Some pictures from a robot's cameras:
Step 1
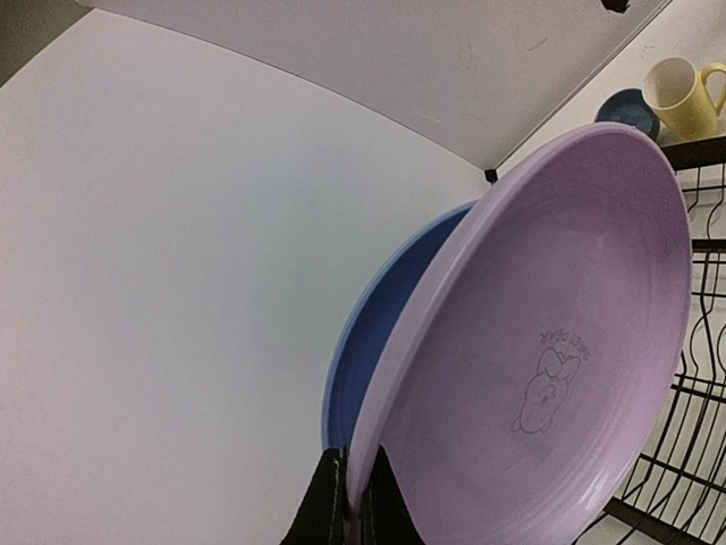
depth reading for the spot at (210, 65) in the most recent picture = 592 mm
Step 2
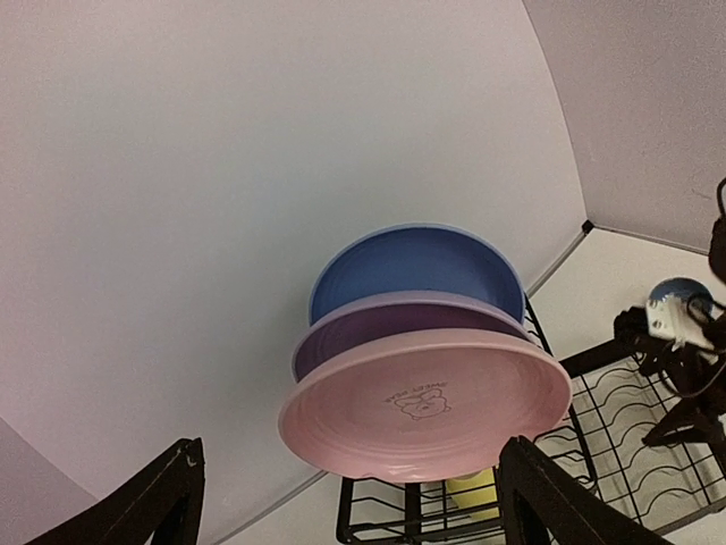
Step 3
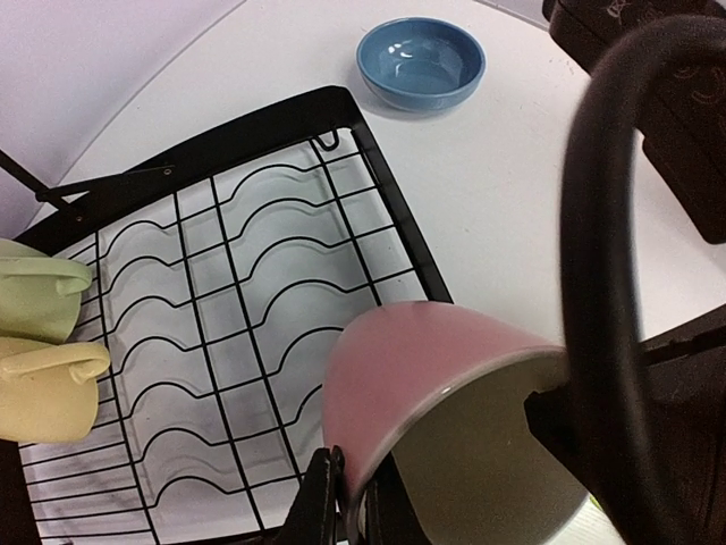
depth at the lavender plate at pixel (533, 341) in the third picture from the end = 126 mm
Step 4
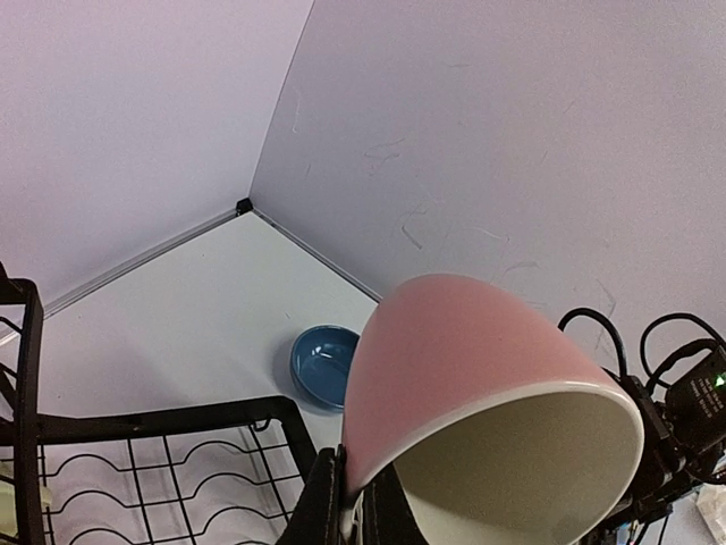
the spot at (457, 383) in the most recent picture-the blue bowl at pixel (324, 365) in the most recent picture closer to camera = The spot at (457, 383) in the most recent picture
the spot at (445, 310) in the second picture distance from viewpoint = 226 mm
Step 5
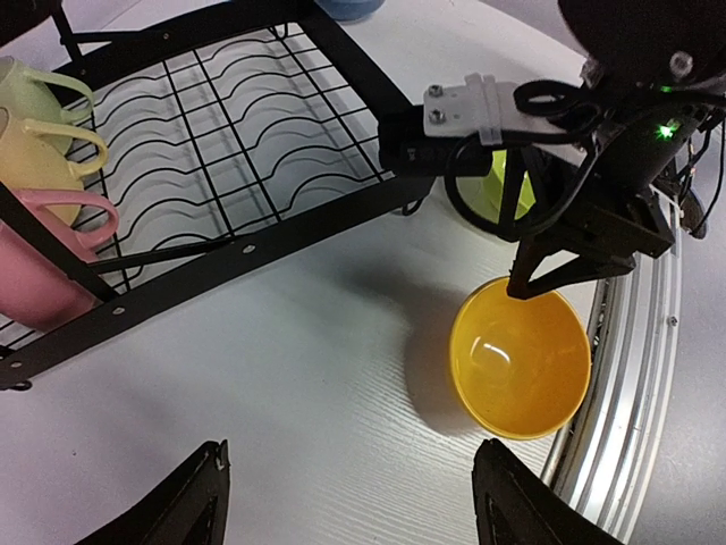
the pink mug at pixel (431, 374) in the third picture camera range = 83 mm
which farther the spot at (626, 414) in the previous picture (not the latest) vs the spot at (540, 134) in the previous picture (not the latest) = The spot at (540, 134) in the previous picture (not the latest)
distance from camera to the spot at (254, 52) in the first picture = 646 mm
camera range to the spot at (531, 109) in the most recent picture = 137 mm
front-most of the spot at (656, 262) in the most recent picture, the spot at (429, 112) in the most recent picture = The spot at (429, 112) in the most recent picture
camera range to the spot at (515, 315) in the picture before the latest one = 92 mm
